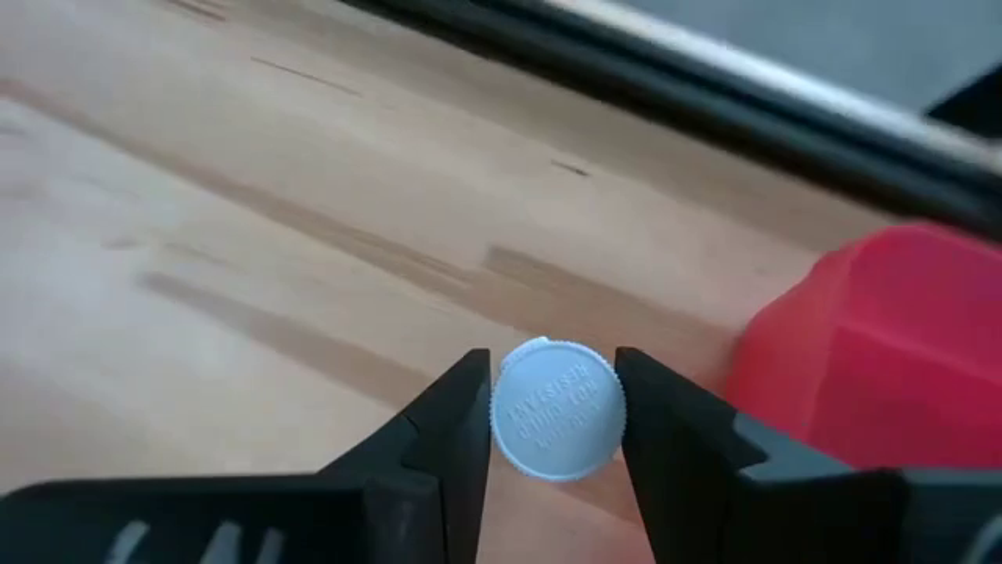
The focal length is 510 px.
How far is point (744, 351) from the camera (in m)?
0.18
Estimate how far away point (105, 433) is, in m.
0.18
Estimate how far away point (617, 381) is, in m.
0.10
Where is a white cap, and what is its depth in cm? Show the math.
Pixel: (559, 411)
Opposite edges: (546, 479), (570, 342)
Span in pixels = √((570 − 546)² + (479 − 342)²) = 139 px
True span ≈ 2.6 cm
Depth = focal length × true span ÷ span in pixels = 510 × 2.6 ÷ 139 = 9.5 cm
